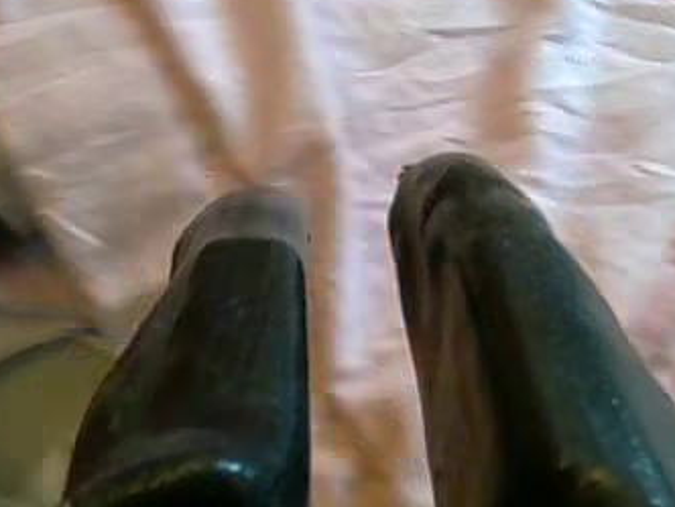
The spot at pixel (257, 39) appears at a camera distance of 9.0 in.
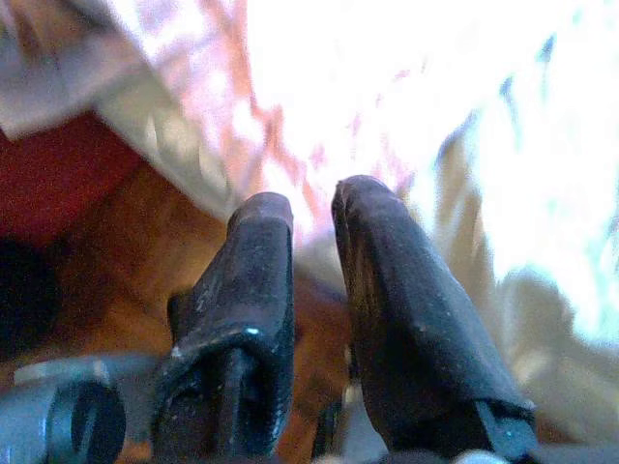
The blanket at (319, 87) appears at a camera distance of 9.1 in.
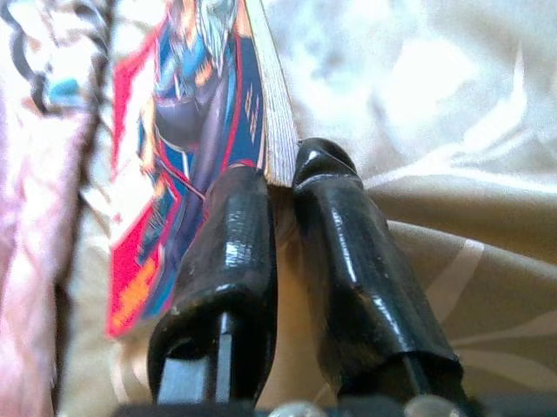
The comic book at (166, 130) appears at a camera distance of 7.3 in.
